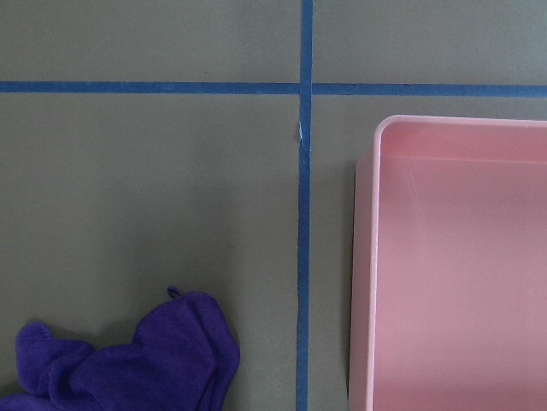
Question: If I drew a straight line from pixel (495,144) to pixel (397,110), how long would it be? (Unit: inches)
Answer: 3.4 inches.

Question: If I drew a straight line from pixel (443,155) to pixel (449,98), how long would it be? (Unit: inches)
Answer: 2.1 inches.

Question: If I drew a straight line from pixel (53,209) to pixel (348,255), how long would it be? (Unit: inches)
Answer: 10.3 inches.

